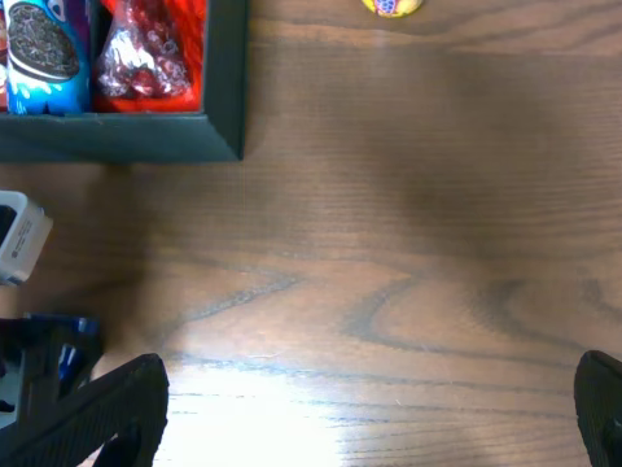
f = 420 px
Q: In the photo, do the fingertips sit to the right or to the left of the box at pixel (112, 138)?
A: right
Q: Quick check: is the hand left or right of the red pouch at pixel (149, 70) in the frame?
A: right
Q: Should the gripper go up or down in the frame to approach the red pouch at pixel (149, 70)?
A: up
